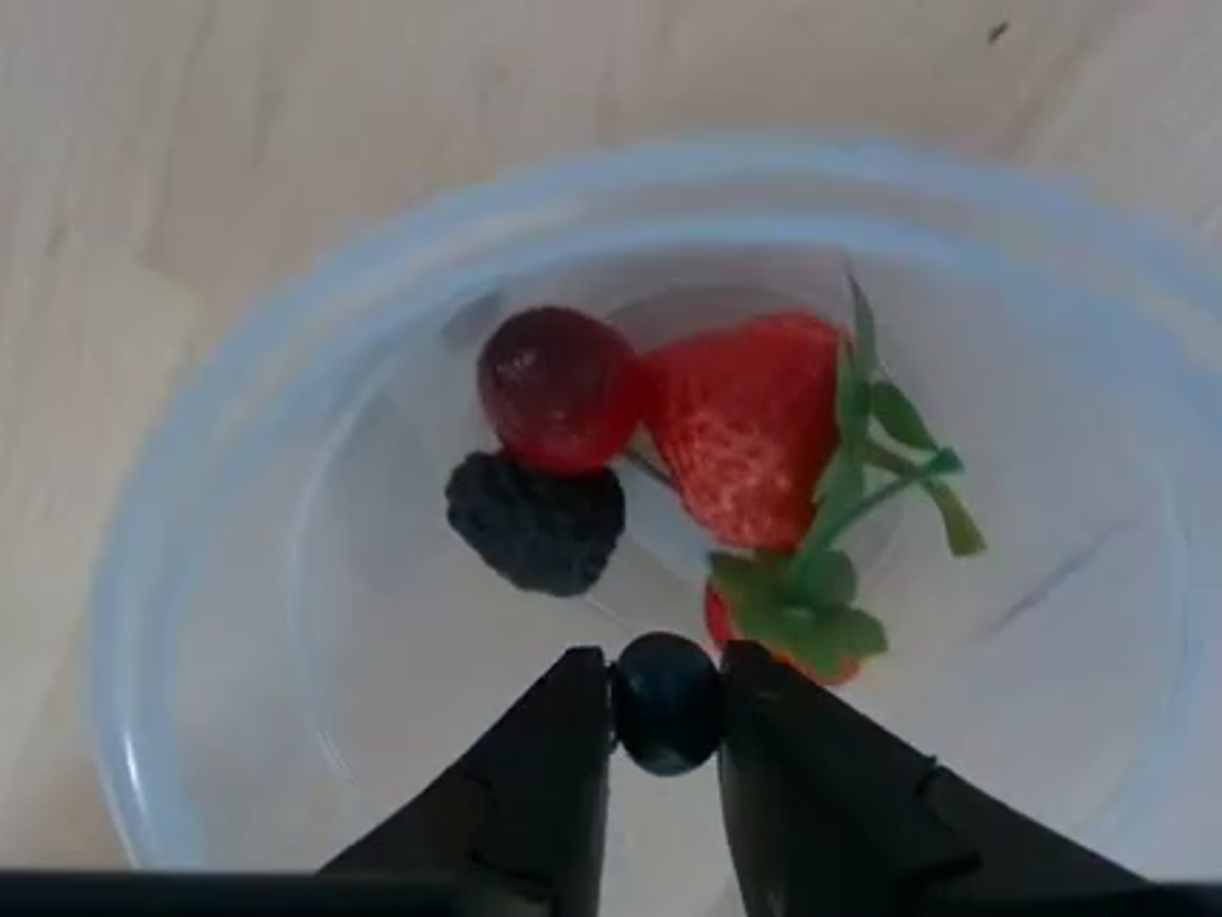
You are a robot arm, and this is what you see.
What is the true length of the dark knobbly berry, not its size in pixels?
about 2.6 centimetres

The red cherry less wide than 4 centimetres?
yes

Guess how far the strawberry is from the lens.
about 12.0 centimetres

Which is more close to camera, the cup or the dark knobbly berry?
the dark knobbly berry

